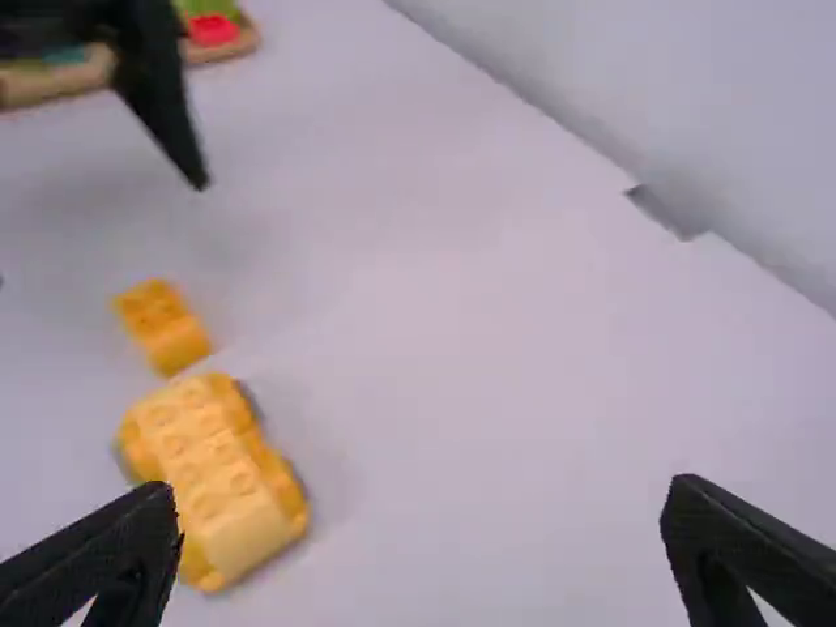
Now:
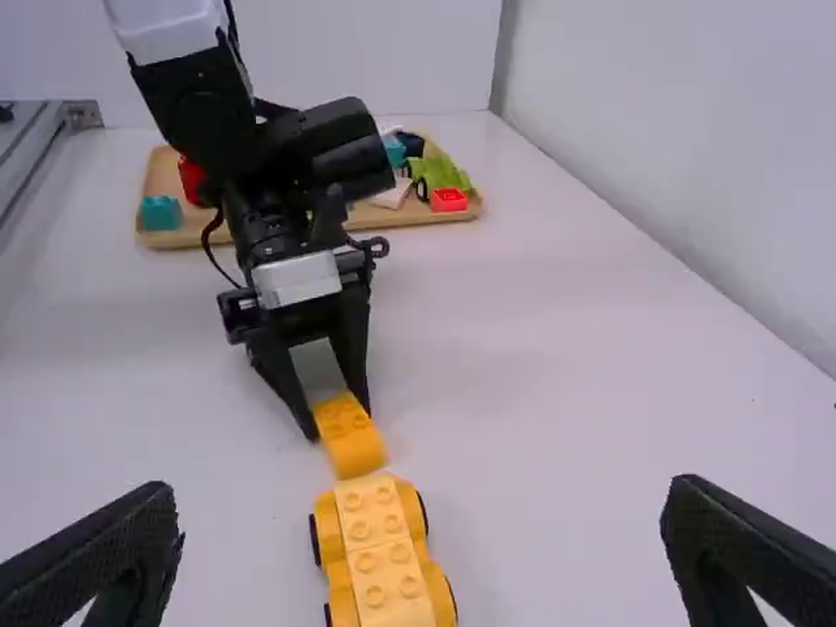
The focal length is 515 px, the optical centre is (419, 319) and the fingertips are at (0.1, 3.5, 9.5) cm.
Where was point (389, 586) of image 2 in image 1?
[219, 490]
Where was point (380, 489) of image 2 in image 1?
[189, 392]
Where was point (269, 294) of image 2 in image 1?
out of view
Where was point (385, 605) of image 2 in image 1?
[219, 510]
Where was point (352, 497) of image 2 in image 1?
[158, 410]
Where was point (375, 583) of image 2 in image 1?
[202, 492]
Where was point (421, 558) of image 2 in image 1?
[251, 449]
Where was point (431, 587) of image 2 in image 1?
[268, 474]
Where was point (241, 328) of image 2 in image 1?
out of view
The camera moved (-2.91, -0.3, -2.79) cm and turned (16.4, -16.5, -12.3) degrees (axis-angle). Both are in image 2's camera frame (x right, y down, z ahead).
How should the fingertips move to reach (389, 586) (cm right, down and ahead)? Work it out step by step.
In image 1: (219, 490)
Lens distortion: small
Without the rotation = (219, 490) rotated by (-16.4, 16.5, 12.3) degrees = (312, 617)
Shift in x = 312 − 389 = -77 px
Pixels from centre = 312 − 419 = -107 px
Depth = (focal length × move right − pixels from centre × move ahead) / shift = (515 × (-2.91) − (-107) × (-2.79)) / (-77) = (-1498.65 − 298.53) / (-77) = -1797.18 / (-77) = 23.3 cm
Right of the camera = (x − centre x) × depth / focal length = (389 − 419) × 23.3 / 515 = -1.4 cm
Down from the camera = (y − centre y) × depth / focal length = (586 − 319) × 23.3 / 515 = 12.1 cm
From the fingertips = (right, down, depth) − fingertips = (-1.4, 12.1, 23.3) − (0.1, 3.5, 9.5) = (-1.5, 8.6, 13.8) cm
Between the fingers? no
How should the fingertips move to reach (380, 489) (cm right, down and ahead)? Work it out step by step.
In image 1: (189, 392)
Lens distortion: small
Without the rotation = (189, 392) rotated by (-16.4, 16.5, 12.3) degrees = (315, 503)
Shift in x = 315 − 380 = -65 px
Pixels from centre = 315 − 419 = -104 px
Depth = (focal length × move right − pixels from centre × move ahead) / shift = (515 × (-2.91) − (-104) × (-2.79)) / (-65) = (-1498.65 − 290.16) / (-65) = -1788.81 / (-65) = 27.5 cm
Right of the camera = (x − centre x) × depth / focal length = (380 − 419) × 27.5 / 515 = -2.1 cm
Down from the camera = (y − centre y) × depth / focal length = (489 − 319) × 27.5 / 515 = 9.1 cm
From the fingertips = (right, down, depth) − fingertips = (-2.1, 9.1, 27.5) − (0.1, 3.5, 9.5) = (-2.2, 5.6, 18.0) cm
Between the fingers? no
